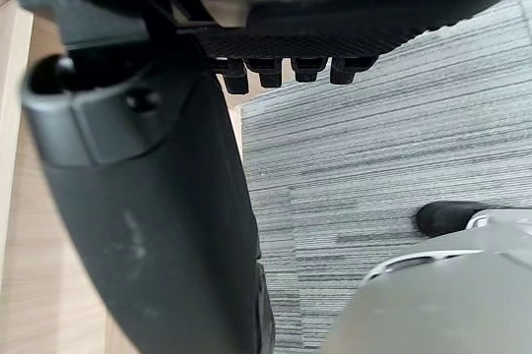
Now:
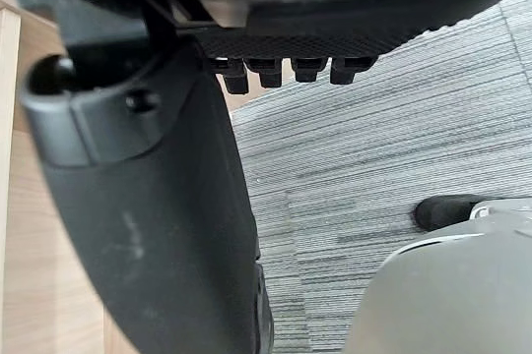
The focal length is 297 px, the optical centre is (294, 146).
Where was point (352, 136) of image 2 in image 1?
[359, 135]
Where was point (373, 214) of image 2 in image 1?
[374, 216]
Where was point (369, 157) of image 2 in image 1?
[375, 158]
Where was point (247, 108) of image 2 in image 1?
[256, 102]
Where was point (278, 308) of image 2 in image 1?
[274, 302]
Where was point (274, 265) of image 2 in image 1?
[273, 260]
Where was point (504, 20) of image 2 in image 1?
[526, 22]
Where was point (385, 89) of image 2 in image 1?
[396, 89]
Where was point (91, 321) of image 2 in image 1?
[94, 300]
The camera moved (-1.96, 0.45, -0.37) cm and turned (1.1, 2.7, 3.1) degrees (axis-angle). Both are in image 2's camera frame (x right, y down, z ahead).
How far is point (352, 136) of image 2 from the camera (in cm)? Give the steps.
Match in image 1: (359, 135)
Lens distortion: small
Corrected for the turn = (359, 135) rotated by (-1.1, -2.7, -3.1) degrees = (344, 138)
Shift in x = 344 - 352 = -8 px, too small to triangulate
Depth ~ 62.9 cm
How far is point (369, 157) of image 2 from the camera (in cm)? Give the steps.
Match in image 1: (375, 158)
Lens distortion: small
Corrected for the turn = (375, 158) rotated by (-1.1, -2.7, -3.1) degrees = (361, 160)
Shift in x = 361 - 369 = -8 px, too small to triangulate
Depth ~ 60.6 cm
